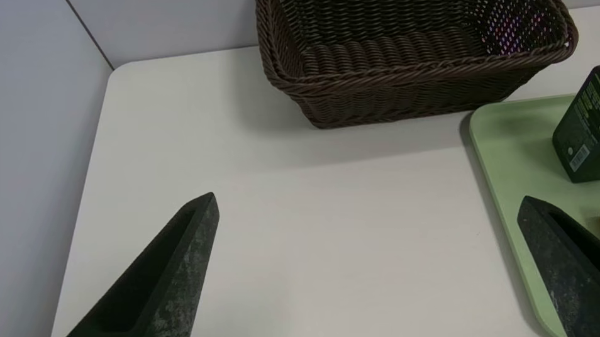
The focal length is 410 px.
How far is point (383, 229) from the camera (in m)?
0.396
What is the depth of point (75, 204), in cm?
45.6
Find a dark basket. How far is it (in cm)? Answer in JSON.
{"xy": [379, 55], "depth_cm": 50.5}
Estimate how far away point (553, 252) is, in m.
0.106
